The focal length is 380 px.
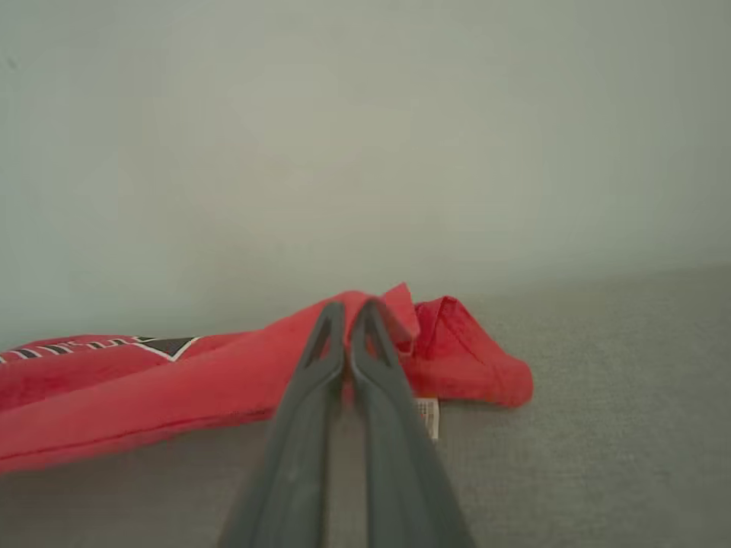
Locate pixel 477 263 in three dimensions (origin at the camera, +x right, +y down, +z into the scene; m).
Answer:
(0.129, -0.012, 0.430)

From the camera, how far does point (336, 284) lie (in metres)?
0.463

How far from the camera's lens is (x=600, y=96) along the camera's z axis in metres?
0.333

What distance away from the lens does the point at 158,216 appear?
43.6 centimetres

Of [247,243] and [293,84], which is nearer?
[293,84]

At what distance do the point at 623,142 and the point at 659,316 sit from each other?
192 mm

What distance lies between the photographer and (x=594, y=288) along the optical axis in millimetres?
288

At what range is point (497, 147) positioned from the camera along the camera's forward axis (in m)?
0.365

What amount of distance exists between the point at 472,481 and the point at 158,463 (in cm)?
18.9

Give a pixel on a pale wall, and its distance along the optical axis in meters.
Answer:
(362,138), 0.373 meters

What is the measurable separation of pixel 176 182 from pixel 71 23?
0.160 m

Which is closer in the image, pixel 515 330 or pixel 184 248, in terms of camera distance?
pixel 515 330

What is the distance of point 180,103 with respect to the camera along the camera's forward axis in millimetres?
370

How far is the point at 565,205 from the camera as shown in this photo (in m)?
0.386

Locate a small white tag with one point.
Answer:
[428,416]

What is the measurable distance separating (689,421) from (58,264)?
2.143 ft

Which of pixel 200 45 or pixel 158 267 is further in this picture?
pixel 158 267

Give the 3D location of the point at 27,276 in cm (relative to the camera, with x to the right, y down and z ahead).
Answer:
(-46.9, 0.3, 49.8)

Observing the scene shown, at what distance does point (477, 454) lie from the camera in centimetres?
18.2
